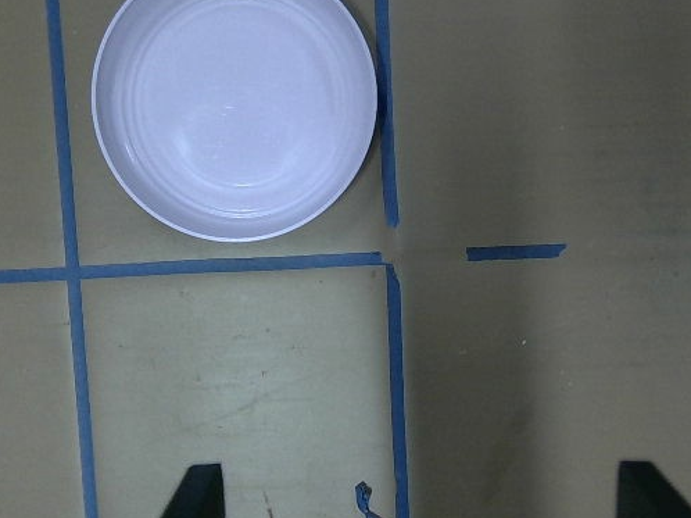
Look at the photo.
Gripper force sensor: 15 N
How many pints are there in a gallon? There are eight pints in a gallon.
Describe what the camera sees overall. A pale, round, empty dish sits on a flat brownish surface marked with strips of blue tape. The tape forms a rough grid on the left, with a short separate strip on the right. Dark tips, probably the gripper's, show at the bottom edge.
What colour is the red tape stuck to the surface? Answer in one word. Blue
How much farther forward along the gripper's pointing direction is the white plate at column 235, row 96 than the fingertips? approx. 32 centimeters
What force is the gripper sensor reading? 15 N
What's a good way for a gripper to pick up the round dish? Pinch it by the rim.
